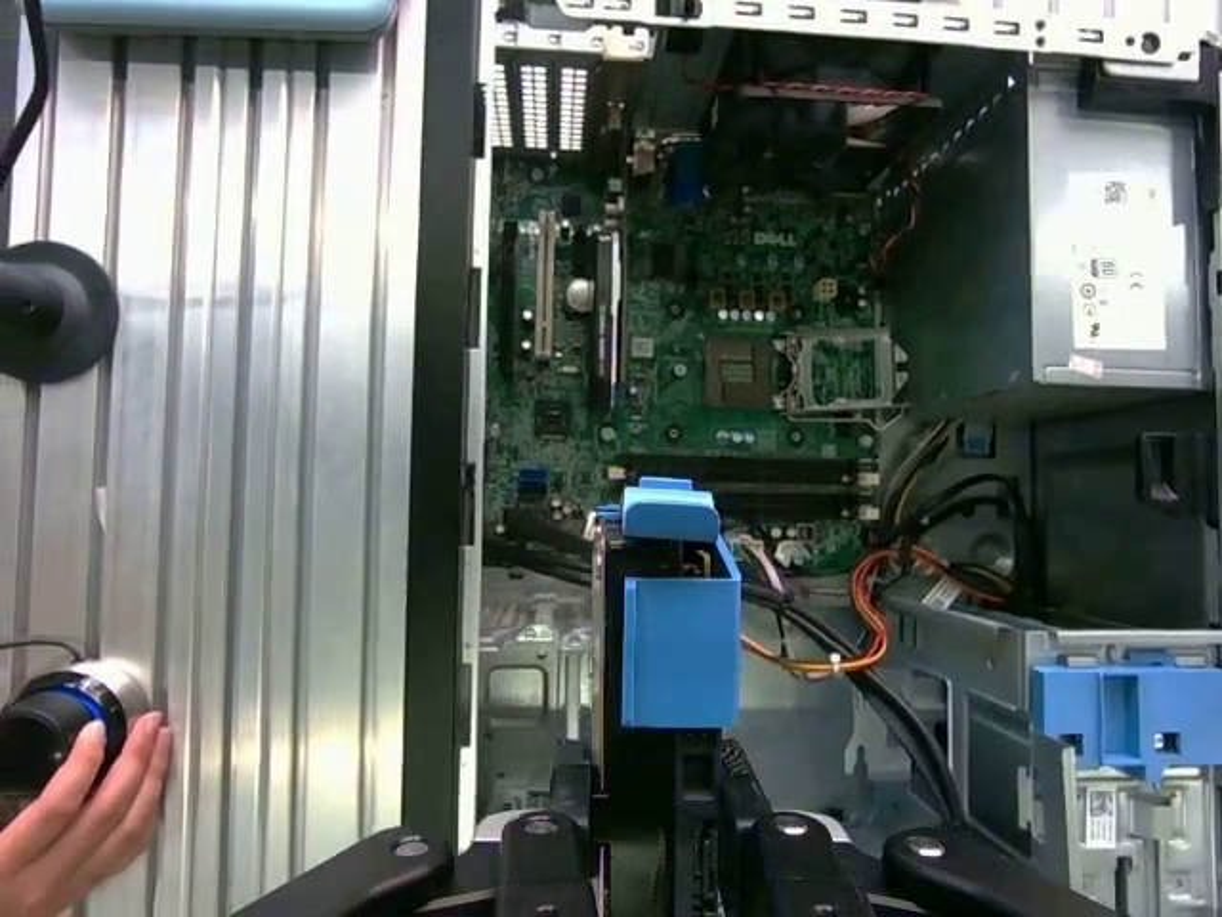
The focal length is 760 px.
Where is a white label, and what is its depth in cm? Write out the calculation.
Location: (1117, 209)
Endpoints: (1118, 176), (1118, 348)
Size in pixels = 348 - 176 = 172 px
Actual size ≈ 7.7 cm
Depth = focal length × actual size / size in pixels = 760 × 7.7 / 172 = 34.0 cm
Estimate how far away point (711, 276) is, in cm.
45.5
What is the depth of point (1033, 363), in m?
0.321
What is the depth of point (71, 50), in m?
0.448
